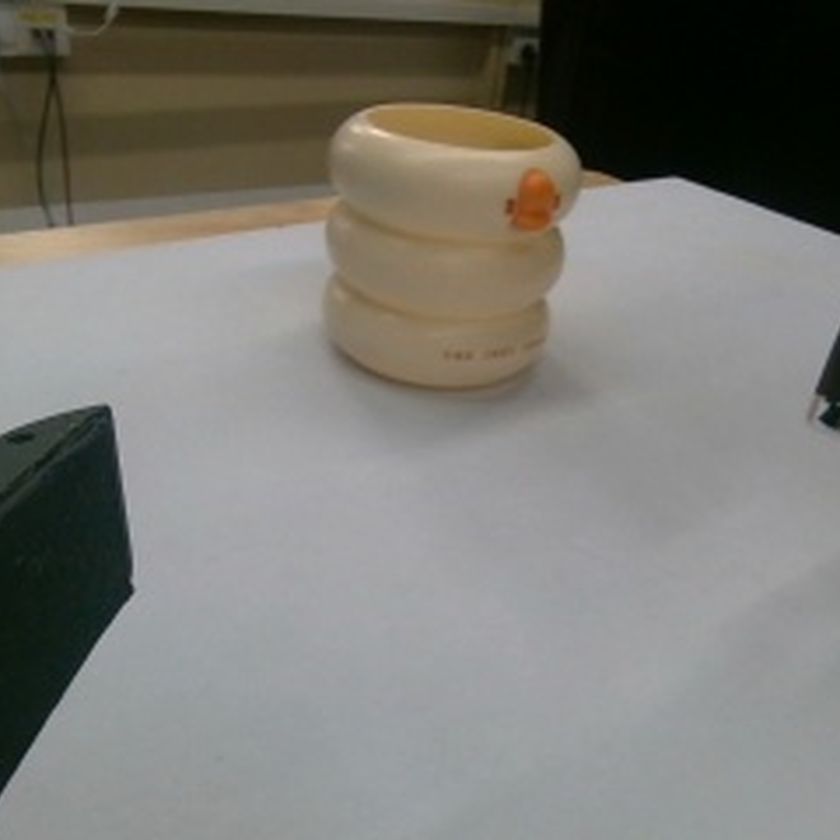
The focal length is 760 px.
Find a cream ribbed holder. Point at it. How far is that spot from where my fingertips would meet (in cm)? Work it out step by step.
Where the fingertips would meet: pixel (488, 434), depth ≈ 11.2 cm
Cream ribbed holder: pixel (453, 176), depth ≈ 27.2 cm
Forward = object depth - fingertip depth = 27.2 - 11.2 = 16.0 cm
Right of the fingertips ≈ 0.2 cm
Down from the fingertips ≈ -8.9 cm
Total distance = sqrt(forward^2 + right^2 + down^2) = sqrt(16.0^2 + 0.2^2 + (-8.9)^2) = 18.3 cm
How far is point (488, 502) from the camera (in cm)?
26.4
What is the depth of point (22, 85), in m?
1.34
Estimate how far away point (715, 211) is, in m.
0.59
